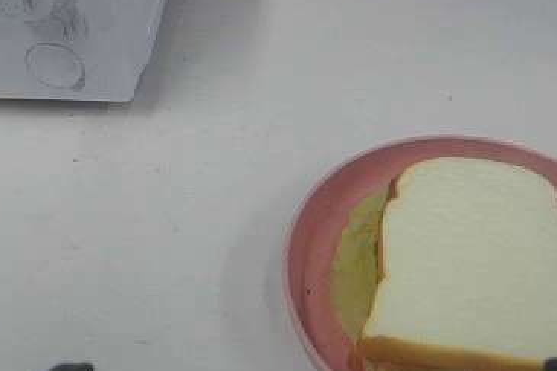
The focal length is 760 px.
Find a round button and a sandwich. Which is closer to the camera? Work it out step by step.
Round button: pixel (54, 64), depth ~ 49.6 cm
Sandwich: pixel (461, 284), depth ~ 37.3 cm
Compare the depths: 37.3 < 49.6
Answer: sandwich
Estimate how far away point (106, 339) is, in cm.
40.7
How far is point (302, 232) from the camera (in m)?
0.425
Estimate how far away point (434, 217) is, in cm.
40.2
